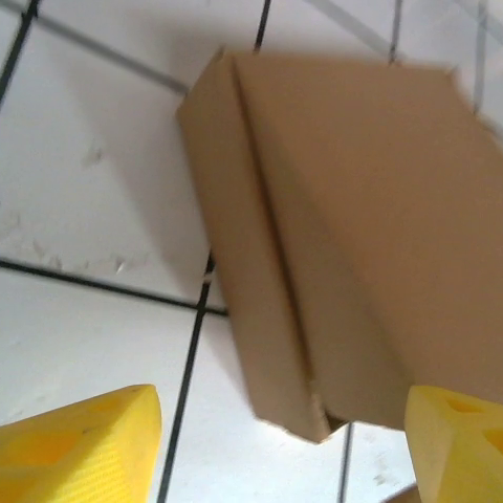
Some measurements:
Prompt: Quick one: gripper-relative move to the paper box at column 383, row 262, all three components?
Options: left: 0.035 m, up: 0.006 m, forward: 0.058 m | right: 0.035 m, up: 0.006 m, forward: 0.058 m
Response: right: 0.035 m, up: 0.006 m, forward: 0.058 m

